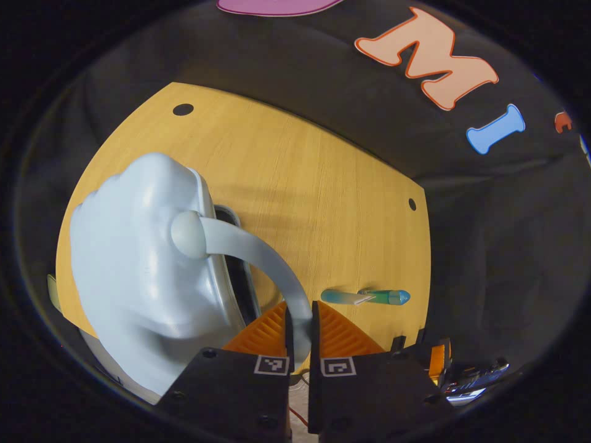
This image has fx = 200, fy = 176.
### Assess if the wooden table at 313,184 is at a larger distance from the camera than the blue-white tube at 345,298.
Yes

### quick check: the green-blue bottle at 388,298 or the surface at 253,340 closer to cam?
The surface at 253,340

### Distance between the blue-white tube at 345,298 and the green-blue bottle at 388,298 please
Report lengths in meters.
0.104 meters

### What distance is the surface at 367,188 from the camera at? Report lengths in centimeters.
55.9 centimeters

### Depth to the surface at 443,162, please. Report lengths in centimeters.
54.5 centimeters

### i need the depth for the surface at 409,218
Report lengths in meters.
0.632 meters

